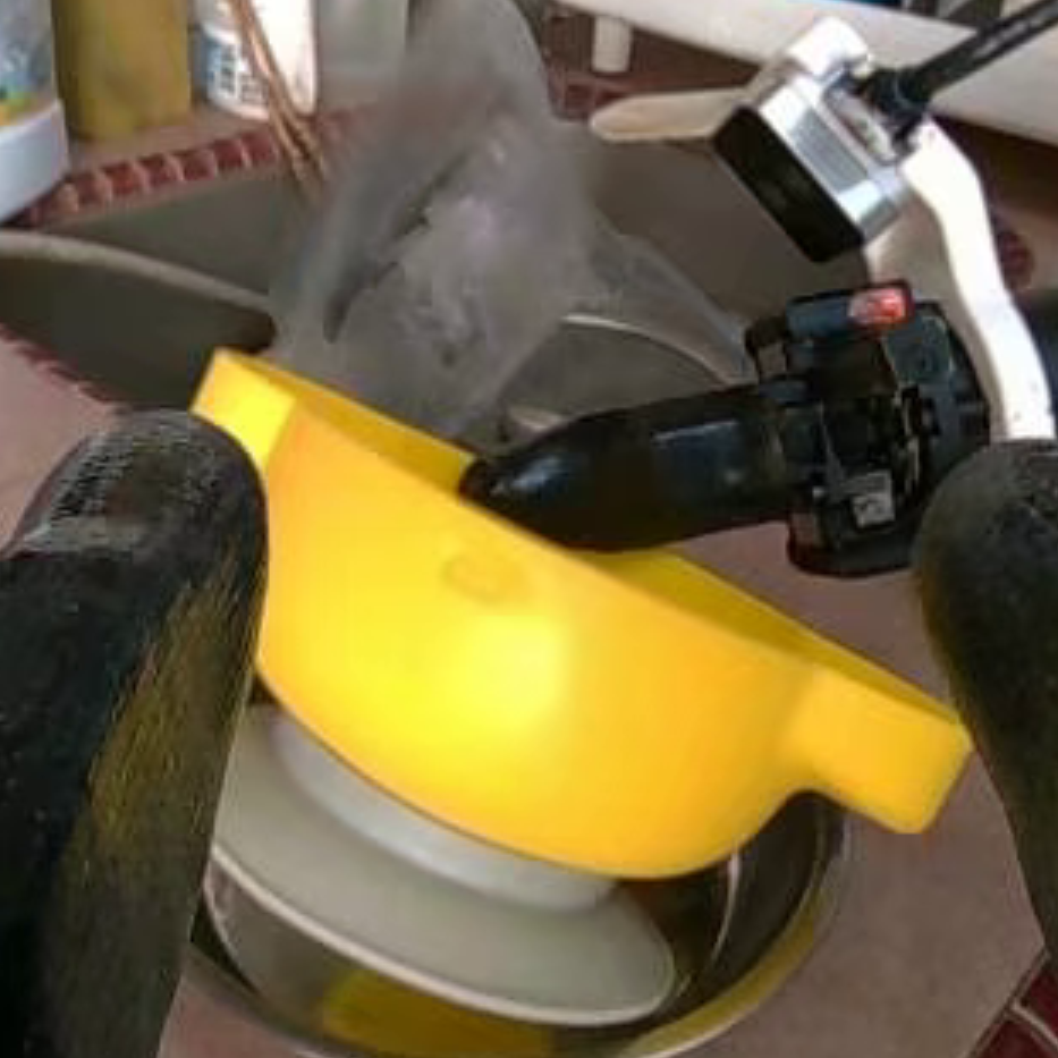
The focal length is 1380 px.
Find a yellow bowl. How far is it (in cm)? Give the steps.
Pixel: (597, 712)
Opposite edges: (459, 825), (591, 556)
Span in pixels = √((591 - 459)² + (825 - 556)²) = 300 px
Physical span ≈ 4.8 cm
Depth = focal length × physical span / span in pixels = 1380 × 4.8 / 300 = 22.1 cm
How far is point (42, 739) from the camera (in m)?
0.06
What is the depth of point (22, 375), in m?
0.46
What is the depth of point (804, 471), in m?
0.28
